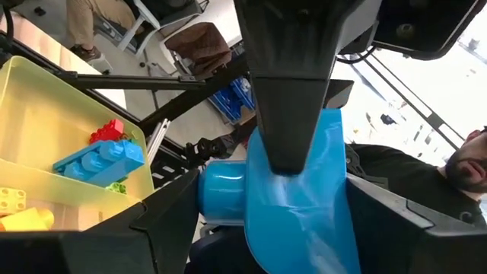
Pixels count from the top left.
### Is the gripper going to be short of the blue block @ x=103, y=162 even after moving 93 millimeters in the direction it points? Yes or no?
Yes.

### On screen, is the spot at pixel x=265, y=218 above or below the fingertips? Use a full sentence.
In the shot, the spot at pixel x=265, y=218 is below the fingertips.

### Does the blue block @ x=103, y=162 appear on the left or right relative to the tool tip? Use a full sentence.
With respect to the fingers, the blue block @ x=103, y=162 is located on the left.

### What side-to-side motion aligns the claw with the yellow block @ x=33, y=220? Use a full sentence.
The lateral move that lines the hand up with the yellow block @ x=33, y=220 is 0.257 meters left.

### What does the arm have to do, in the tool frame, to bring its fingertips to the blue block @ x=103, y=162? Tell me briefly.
You'd move 0.207 meters left, 0.091 meters down and 0.212 meters forward.

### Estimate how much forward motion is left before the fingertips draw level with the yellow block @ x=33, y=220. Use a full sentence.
Counting only the direction the gripper points, the yellow block @ x=33, y=220 is ahead of the jaw tips by 0.137 meters.

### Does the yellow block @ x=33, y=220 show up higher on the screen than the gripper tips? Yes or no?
No.

